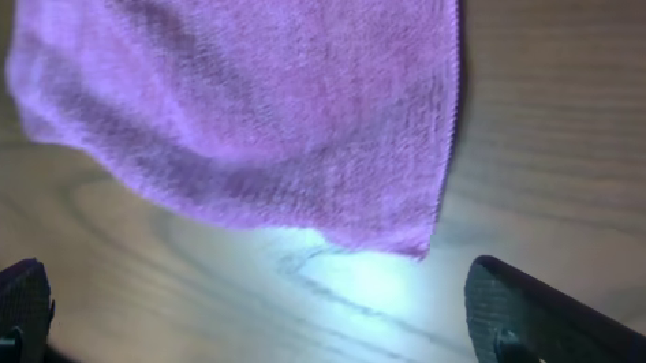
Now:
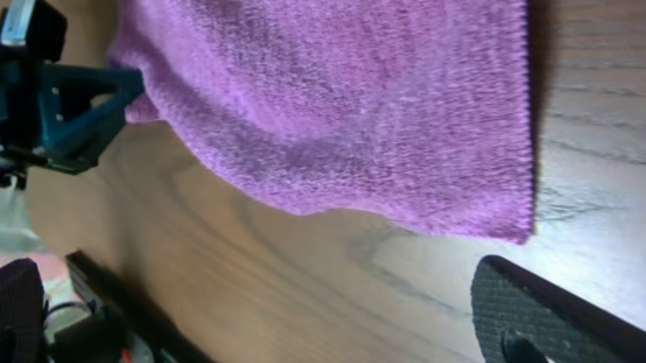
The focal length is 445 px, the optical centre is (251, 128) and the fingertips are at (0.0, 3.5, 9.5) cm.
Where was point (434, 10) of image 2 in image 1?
[385, 86]
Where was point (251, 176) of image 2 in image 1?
[191, 199]
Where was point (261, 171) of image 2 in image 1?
[202, 194]
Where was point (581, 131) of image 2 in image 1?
[478, 188]
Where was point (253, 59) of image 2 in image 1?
[206, 95]
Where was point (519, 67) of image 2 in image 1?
[448, 142]
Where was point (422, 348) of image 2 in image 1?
[337, 342]
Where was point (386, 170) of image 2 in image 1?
[338, 209]
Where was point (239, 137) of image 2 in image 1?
[173, 159]
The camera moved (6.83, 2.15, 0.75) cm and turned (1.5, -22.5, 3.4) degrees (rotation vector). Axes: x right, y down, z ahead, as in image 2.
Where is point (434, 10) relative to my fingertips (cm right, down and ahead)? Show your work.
In image 1: (385, 86)
Lens distortion: small
Corrected for the turn = (385, 86) rotated by (-1.5, 22.5, -3.4) degrees = (610, 74)
Disparity in x = 610 - 434 = 176 px
Pixels from centre = 610 - 251 = 359 px
Depth = (focal length * move right - pixels from centre * move ahead) / disparity = (445 * 6.83 - 359 * 0.75) / 176 = (3039.35 - 269.25) / 176 = 2770.1 / 176 = 15.7 cm
Right of the camera = (x - centre x) * depth / focal length = (434 - 251) * 15.7 / 445 = 6.5 cm
Down from the camera = (y - centre y) * depth / focal length = (10 - 128) * 15.7 / 445 = -4.2 cm
From the fingertips = (right, down, depth) - fingertips = (6.5, -4.2, 15.7) - (0.0, 3.5, 9.5) = (6.5, -7.7, 6.2) cm
Between the fingers? no
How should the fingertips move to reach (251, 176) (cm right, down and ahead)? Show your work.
In image 1: (191, 199)
Lens distortion: small
Corrected for the turn = (191, 199) rotated by (-1.5, 22.5, -3.4) degrees = (374, 211)
Disparity in x = 374 - 251 = 123 px
Pixels from centre = 374 - 251 = 123 px
Depth = (focal length * move right - pixels from centre * move ahead) / disparity = (445 * 6.83 - 123 * 0.75) / 123 = (3039.35 - 92.25) / 123 = 2947.1 / 123 = 24.0 cm
Right of the camera = (x - centre x) * depth / focal length = (251 - 251) * 24.0 / 445 = 0.0 cm
Down from the camera = (y - centre y) * depth / focal length = (176 - 128) * 24.0 / 445 = 2.6 cm
From the fingertips = (right, down, depth) - fingertips = (0.0, 2.6, 24.0) - (0.0, 3.5, 9.5) = (0.0, -0.9, 14.5) cm
Between the fingers? no
